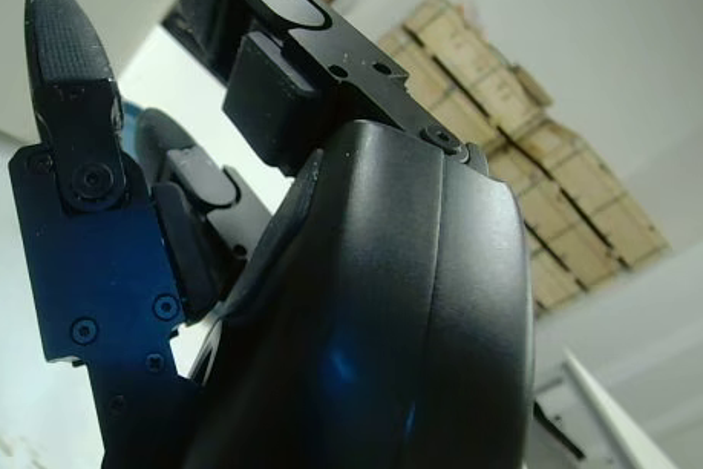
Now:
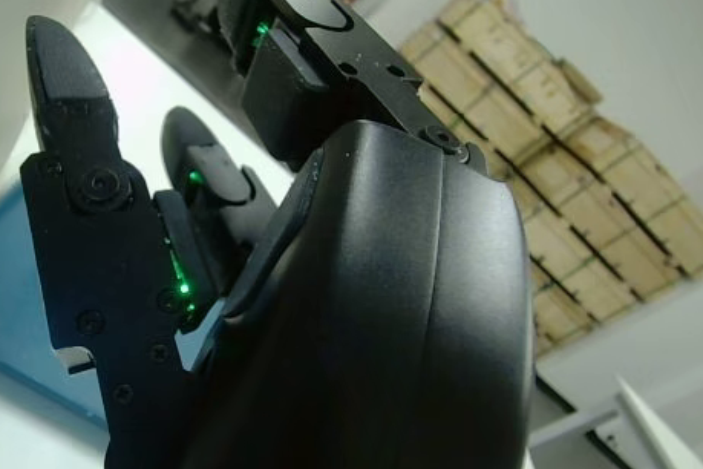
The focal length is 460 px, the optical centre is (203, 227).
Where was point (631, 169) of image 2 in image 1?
[577, 167]
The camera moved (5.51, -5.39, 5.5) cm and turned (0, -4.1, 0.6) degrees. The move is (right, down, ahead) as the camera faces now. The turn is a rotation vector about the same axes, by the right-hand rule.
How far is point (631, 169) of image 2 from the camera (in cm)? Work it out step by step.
Match in image 1: (577, 167)
Lens distortion: too large to triangulate
Depth ≈ 237.9 cm
